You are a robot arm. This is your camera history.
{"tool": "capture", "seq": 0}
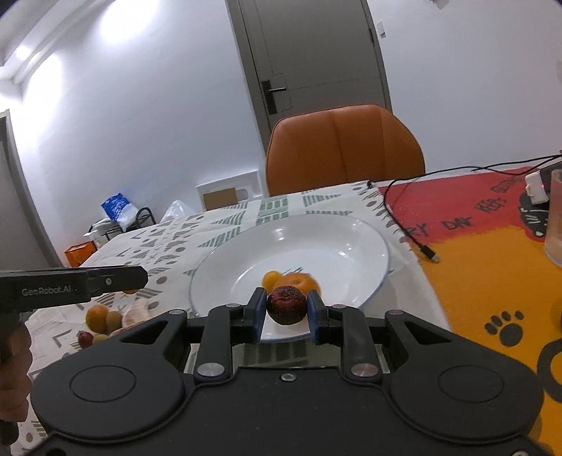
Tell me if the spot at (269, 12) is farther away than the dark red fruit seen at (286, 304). yep
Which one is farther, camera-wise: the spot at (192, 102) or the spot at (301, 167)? the spot at (192, 102)
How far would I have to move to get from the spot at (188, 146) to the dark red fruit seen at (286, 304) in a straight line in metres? approx. 1.80m
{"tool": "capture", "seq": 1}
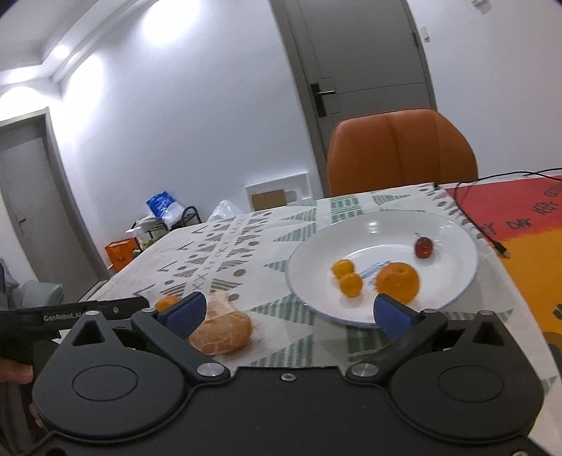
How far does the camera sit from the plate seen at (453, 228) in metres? approx. 0.26m
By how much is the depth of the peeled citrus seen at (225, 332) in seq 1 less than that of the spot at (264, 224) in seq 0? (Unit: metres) 0.12m
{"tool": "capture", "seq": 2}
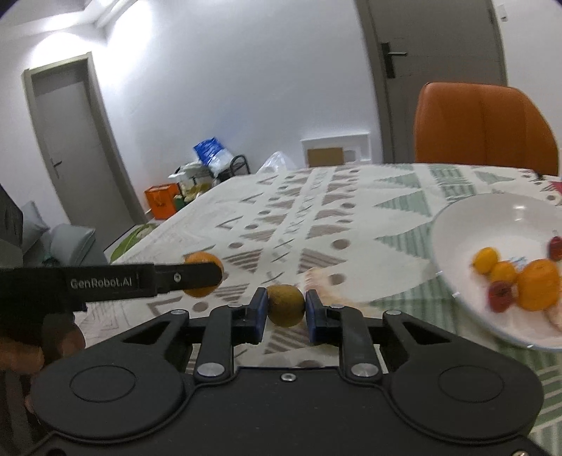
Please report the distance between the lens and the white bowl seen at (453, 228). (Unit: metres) approx. 0.22m
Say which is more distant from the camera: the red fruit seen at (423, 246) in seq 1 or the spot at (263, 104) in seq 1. the spot at (263, 104) in seq 1
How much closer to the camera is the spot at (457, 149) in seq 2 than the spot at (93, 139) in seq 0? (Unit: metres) 1.04m
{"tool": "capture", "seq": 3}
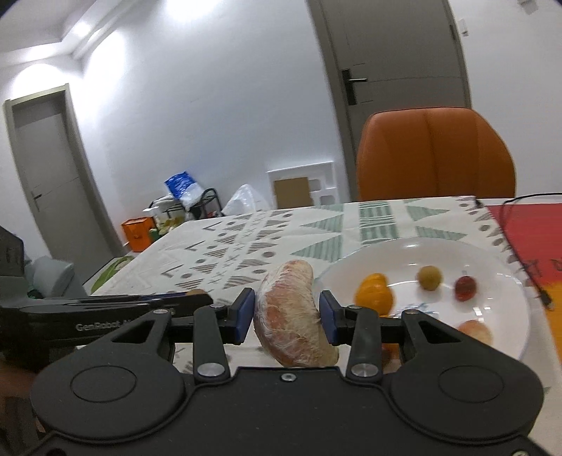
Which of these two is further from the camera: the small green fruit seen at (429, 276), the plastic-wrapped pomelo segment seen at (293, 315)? the small green fruit
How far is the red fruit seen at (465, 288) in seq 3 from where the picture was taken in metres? approx. 0.21m
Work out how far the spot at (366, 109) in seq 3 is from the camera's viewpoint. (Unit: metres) approx. 1.42m
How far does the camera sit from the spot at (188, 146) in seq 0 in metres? approx. 1.66m
